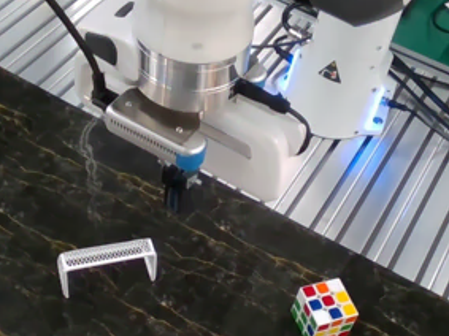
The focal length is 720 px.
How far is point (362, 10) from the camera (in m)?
0.49
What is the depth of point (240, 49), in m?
0.50
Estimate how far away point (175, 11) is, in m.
0.46
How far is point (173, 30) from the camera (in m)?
0.47
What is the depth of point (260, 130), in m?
0.53
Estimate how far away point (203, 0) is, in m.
0.45
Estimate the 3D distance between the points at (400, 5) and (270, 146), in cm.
13.3
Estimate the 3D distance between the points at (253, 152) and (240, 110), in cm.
3.4
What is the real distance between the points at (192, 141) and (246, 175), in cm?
5.2
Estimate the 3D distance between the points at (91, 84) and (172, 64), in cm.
13.0
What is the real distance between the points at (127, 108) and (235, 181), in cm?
10.8
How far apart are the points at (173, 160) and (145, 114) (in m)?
0.07
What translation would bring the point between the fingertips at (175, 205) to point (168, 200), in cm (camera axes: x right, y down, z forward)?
-0.5, -0.4, -1.6
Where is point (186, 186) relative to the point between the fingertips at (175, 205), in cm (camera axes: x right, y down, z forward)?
1.3, -1.5, -4.5
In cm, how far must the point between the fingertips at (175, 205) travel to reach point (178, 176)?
5.6
